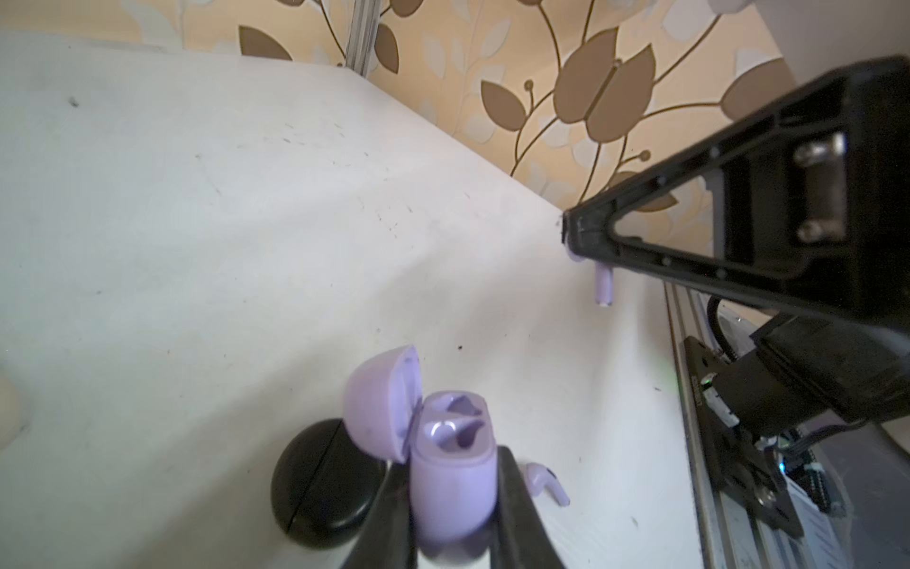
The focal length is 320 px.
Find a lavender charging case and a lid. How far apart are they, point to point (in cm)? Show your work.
Lavender charging case: at (434, 431), depth: about 7.6 cm
Lid: at (384, 394), depth: about 7.6 cm
Gap across the image: about 1.5 cm
Depth gap = 7.6 - 7.6 = 0.0 cm
Total distance = sqrt(gap across the image^2 + depth gap^2) = sqrt(1.5^2 + 0.0^2) = 1.5 cm
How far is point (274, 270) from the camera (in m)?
0.23
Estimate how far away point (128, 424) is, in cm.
13.9
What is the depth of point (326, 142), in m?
0.39
